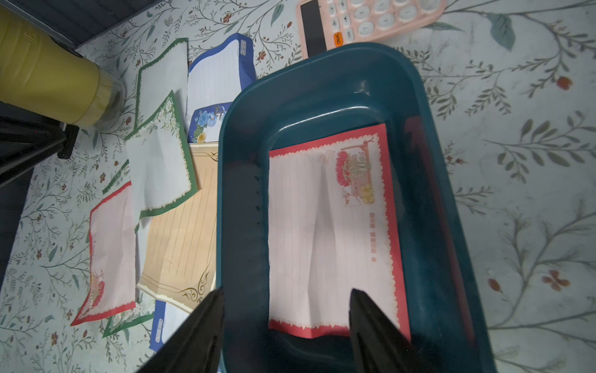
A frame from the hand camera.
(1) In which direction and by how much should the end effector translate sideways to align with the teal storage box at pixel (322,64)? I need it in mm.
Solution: 26 right
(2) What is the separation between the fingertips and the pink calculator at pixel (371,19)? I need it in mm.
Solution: 257
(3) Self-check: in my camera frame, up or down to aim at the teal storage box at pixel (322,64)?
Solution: up
